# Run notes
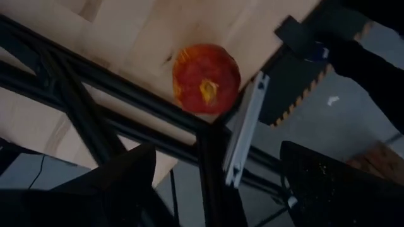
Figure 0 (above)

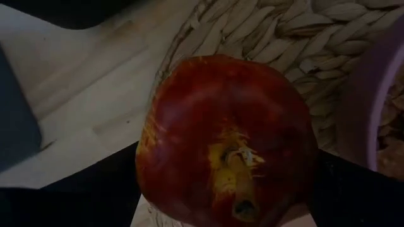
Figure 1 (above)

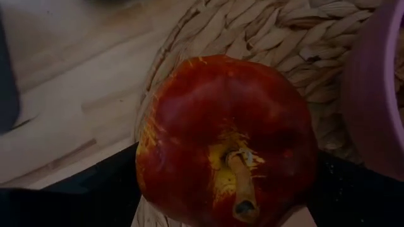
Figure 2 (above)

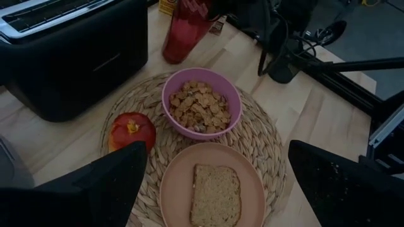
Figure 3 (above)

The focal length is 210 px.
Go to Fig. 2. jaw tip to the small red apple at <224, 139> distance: 43 mm
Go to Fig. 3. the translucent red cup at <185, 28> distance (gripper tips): 374 mm
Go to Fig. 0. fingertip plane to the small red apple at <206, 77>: 99 mm
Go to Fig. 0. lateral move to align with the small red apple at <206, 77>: 7 mm left
